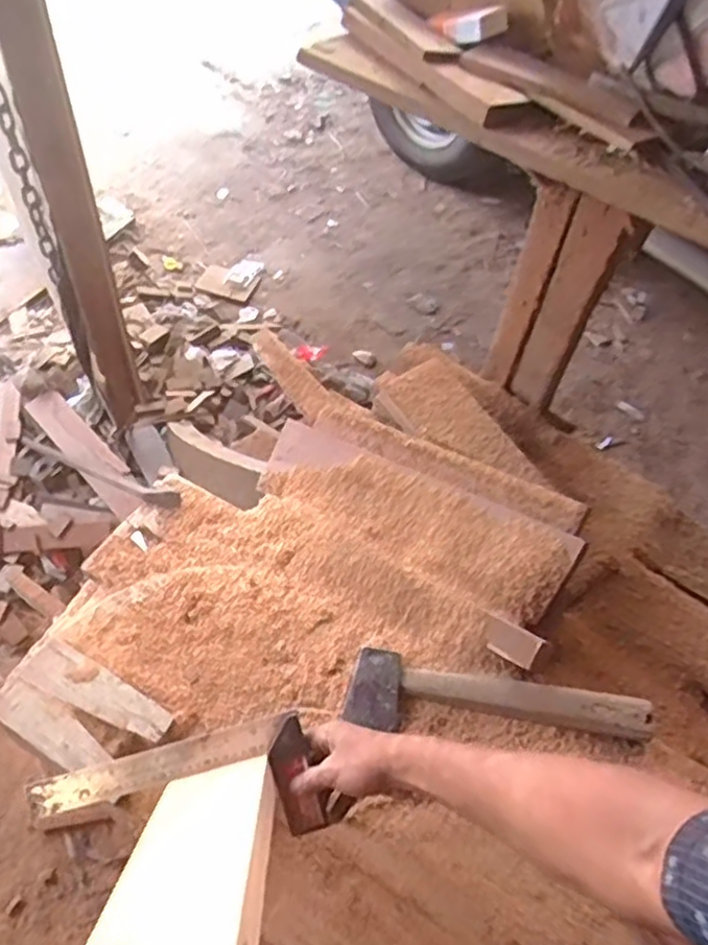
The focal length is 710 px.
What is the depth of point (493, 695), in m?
0.803
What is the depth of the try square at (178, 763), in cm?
74.6
